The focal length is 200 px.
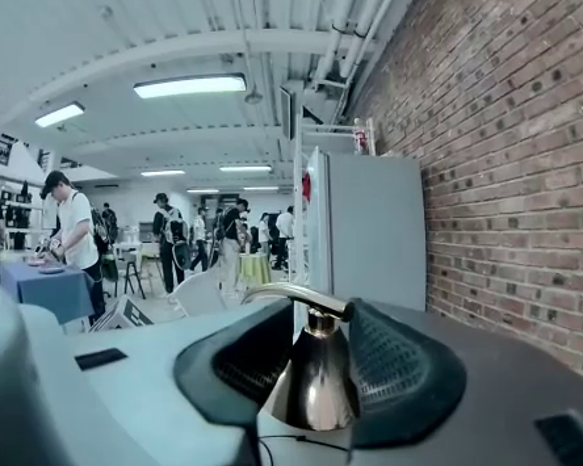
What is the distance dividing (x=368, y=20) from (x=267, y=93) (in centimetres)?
177.2

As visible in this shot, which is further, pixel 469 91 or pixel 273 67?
pixel 273 67

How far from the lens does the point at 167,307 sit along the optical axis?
2.99m

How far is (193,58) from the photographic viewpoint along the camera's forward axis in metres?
1.53

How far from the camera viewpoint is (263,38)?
122.4 cm

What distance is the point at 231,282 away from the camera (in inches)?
132.65

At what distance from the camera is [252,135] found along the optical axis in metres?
3.32

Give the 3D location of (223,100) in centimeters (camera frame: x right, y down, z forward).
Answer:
(-101.1, -181.5, 238.4)

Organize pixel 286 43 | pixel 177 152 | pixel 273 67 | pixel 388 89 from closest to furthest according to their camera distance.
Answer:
pixel 388 89 → pixel 286 43 → pixel 273 67 → pixel 177 152

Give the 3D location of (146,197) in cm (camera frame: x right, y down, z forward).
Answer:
(-364.5, -76.6, 445.0)

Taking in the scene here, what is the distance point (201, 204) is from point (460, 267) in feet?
15.65

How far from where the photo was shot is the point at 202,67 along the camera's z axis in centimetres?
169.0

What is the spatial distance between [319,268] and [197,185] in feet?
13.75

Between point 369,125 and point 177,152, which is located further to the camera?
point 177,152

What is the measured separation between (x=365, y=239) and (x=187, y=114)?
330.9 cm

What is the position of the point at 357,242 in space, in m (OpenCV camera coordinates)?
(0.293, 0.046, 0.855)

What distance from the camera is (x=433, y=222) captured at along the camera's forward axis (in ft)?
2.86

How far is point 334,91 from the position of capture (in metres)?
1.69

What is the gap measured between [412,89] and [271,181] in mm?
3490

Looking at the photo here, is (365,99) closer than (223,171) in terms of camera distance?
Yes

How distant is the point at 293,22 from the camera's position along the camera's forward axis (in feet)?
3.84

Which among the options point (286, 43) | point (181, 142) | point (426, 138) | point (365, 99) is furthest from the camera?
point (181, 142)

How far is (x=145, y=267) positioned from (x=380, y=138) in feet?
16.15
